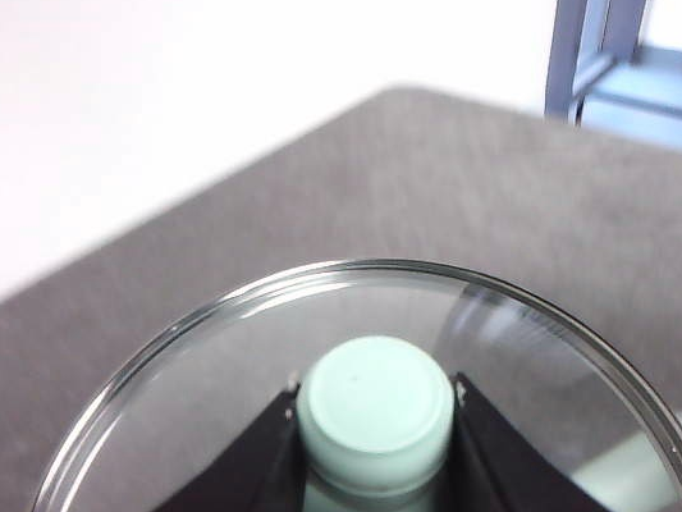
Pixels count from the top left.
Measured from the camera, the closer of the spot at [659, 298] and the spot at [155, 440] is the spot at [155, 440].
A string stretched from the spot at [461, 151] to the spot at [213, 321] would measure 596mm.
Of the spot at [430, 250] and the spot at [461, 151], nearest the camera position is the spot at [430, 250].
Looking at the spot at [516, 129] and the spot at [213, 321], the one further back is the spot at [516, 129].
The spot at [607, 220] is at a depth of 588mm.
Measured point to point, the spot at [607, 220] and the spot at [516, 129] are 223mm apart.
